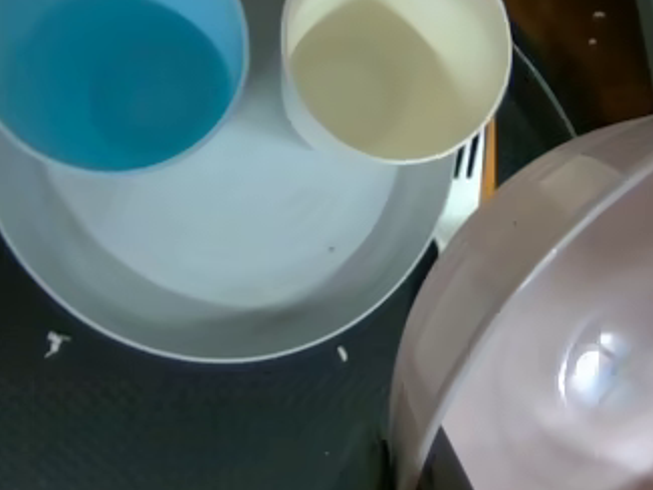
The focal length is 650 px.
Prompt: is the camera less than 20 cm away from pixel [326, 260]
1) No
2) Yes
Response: 1

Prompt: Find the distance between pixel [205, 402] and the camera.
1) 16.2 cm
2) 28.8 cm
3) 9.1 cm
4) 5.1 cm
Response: 2

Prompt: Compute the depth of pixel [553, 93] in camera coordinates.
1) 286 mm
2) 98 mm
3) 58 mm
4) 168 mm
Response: 1

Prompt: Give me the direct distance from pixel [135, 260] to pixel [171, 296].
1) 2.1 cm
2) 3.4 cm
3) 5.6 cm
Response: 1

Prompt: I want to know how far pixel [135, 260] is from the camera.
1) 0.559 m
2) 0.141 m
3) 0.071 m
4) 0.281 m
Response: 4

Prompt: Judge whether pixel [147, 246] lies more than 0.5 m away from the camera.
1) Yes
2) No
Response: 2

